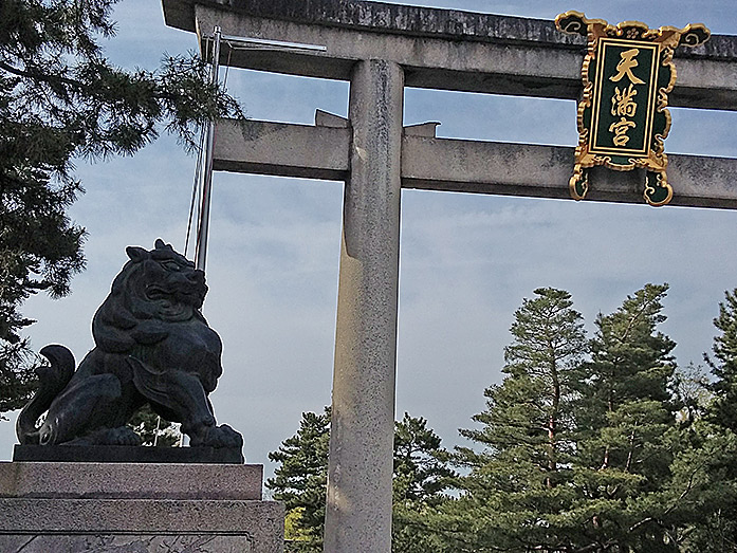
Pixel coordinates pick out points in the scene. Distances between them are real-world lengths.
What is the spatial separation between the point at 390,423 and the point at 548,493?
500 cm

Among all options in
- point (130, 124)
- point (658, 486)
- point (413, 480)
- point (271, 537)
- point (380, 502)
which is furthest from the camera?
point (413, 480)

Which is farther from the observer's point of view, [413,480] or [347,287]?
[413,480]

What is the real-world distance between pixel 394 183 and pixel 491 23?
147 cm

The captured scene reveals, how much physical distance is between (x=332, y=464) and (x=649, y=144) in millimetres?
3345

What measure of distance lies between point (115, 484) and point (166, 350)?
1.69 feet

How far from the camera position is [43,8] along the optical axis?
5.18 m

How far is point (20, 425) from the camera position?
3.41 meters

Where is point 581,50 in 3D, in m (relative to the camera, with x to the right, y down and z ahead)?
(1.62, -1.73, 7.06)

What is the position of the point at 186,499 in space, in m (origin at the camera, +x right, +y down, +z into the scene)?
(-0.61, 0.75, 3.10)

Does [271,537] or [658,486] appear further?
[658,486]

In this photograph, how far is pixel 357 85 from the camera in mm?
6762

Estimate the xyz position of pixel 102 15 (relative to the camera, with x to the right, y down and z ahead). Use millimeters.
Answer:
(-1608, -1576, 5586)

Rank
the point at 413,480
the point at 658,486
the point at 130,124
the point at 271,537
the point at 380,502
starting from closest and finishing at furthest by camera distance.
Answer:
the point at 271,537
the point at 130,124
the point at 380,502
the point at 658,486
the point at 413,480

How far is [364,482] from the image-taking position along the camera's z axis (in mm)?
6020

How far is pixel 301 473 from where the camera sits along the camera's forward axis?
14.4m

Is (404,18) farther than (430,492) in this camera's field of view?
No

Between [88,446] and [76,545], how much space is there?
335 millimetres

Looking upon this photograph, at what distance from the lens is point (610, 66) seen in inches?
274

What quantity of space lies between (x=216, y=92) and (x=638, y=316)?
8586 millimetres

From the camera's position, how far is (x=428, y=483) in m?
14.0

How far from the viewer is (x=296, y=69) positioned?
695 cm

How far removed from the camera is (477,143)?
687 cm
